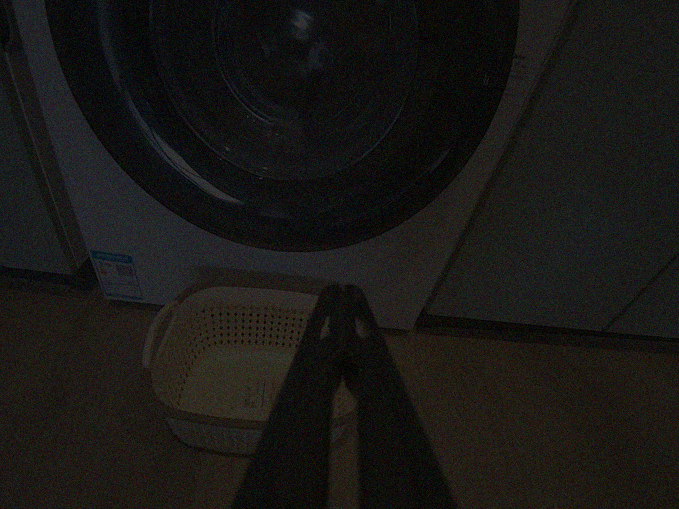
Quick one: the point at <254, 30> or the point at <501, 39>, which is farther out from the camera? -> The point at <254, 30>.
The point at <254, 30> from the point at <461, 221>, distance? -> Approx. 14.8 in.
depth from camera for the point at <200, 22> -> Approx. 14.6 in.
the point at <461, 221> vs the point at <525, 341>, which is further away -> The point at <525, 341>.
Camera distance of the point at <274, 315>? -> Approx. 23.5 in.
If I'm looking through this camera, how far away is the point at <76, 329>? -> Approx. 24.4 in.
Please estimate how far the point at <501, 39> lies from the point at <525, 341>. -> Approx. 26.0 in.
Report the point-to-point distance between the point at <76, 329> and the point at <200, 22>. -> Approx. 22.3 in.
